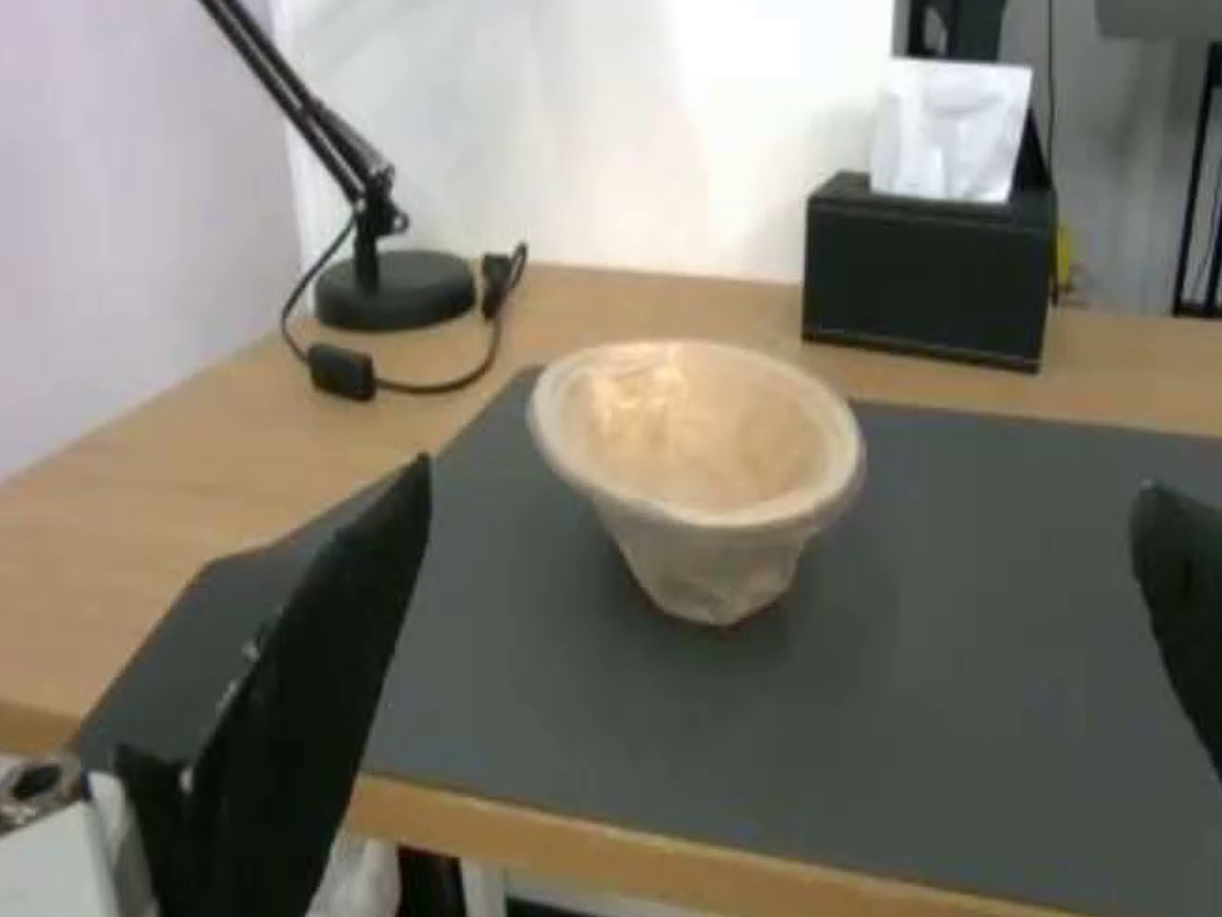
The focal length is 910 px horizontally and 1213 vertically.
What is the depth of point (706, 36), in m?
0.886
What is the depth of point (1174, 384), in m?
0.711
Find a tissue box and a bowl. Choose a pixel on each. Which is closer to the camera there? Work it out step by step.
Tissue box: pixel (906, 276), depth ≈ 73.7 cm
Bowl: pixel (712, 453), depth ≈ 52.5 cm
Depths: 52.5 < 73.7
Answer: bowl
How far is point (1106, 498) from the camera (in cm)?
55.5
